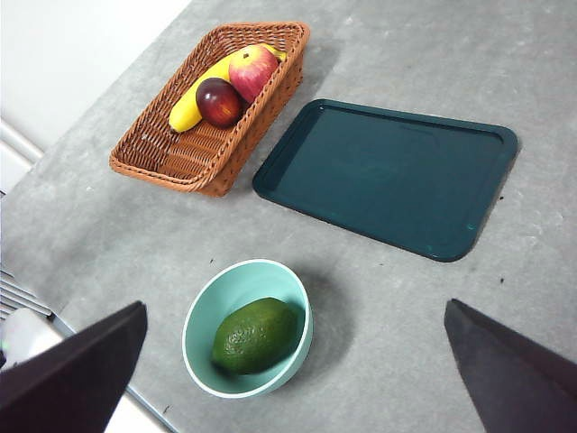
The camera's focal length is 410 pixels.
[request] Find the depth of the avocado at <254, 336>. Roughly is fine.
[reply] 0.34 m
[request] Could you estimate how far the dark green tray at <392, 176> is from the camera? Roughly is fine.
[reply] 0.44 m
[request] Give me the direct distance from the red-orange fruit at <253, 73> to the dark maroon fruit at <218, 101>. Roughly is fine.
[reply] 0.06 m
